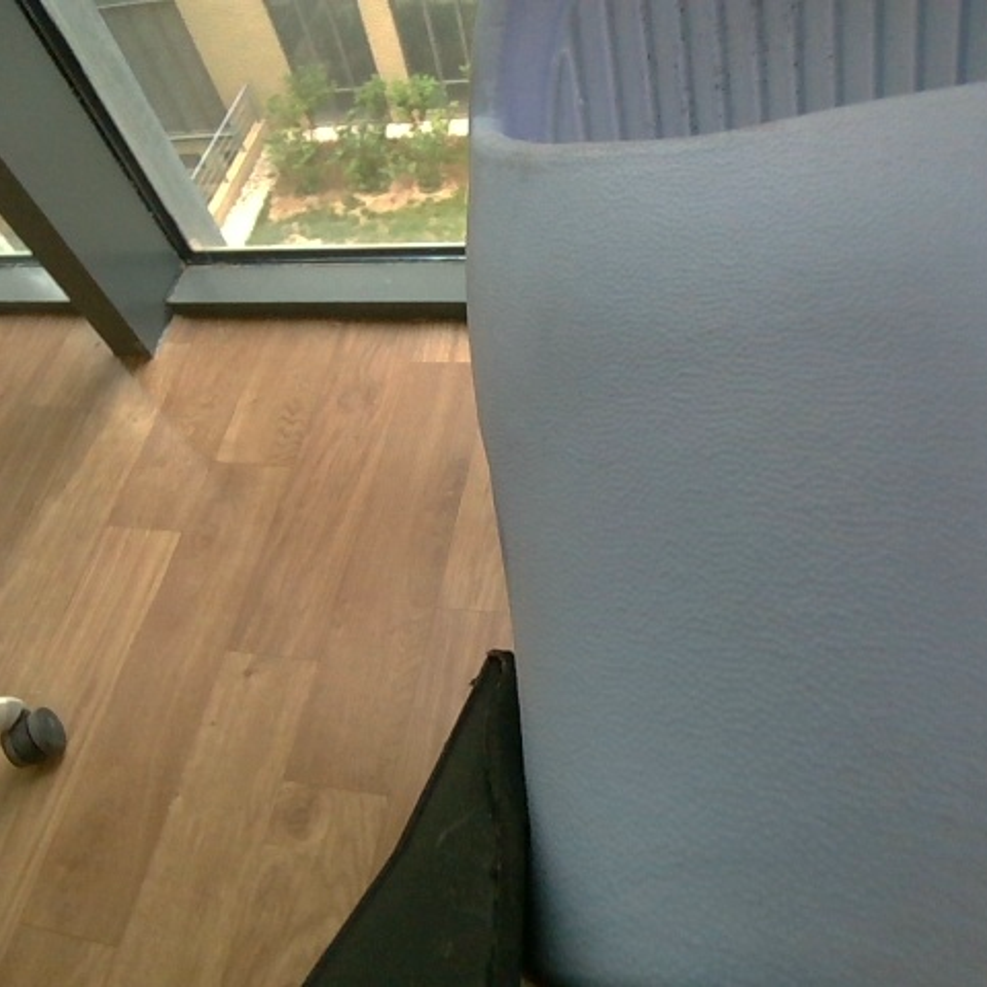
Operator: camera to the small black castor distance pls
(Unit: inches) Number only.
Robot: 29.8
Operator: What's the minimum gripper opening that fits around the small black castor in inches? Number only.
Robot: 2.2
